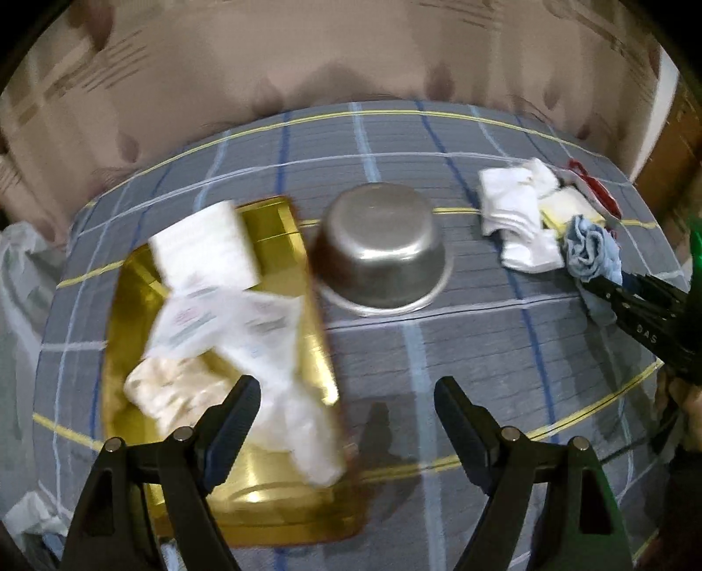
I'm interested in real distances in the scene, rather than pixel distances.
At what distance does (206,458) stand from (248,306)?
0.114 m

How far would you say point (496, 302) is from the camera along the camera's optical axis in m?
0.199

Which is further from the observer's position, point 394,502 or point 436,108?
point 436,108

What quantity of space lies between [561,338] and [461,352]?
0.338 feet

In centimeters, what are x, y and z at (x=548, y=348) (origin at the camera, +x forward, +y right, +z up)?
(17.5, 16.7, -3.8)

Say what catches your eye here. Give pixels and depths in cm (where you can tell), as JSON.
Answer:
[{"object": "upturned steel bowl", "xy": [386, 250], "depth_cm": 18.1}, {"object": "crumpled plastic bag", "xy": [22, 263]}, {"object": "printed white packet", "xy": [187, 322], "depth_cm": 14.0}, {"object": "gold tin", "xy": [272, 483], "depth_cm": 14.9}]

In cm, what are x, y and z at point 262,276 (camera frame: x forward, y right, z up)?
(22.0, -7.1, 2.2)

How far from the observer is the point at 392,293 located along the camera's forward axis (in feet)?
0.642

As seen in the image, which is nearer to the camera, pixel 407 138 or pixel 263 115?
pixel 407 138

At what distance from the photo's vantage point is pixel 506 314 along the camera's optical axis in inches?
7.61

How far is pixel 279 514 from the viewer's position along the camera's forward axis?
0.136 meters

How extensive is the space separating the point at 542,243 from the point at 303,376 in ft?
0.759

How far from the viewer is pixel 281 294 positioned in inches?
8.33

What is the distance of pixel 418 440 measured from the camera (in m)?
0.157

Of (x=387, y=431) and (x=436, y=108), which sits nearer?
(x=387, y=431)

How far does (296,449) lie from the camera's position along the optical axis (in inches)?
5.04

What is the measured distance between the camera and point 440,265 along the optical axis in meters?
0.204

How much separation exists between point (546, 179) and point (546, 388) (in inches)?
8.60
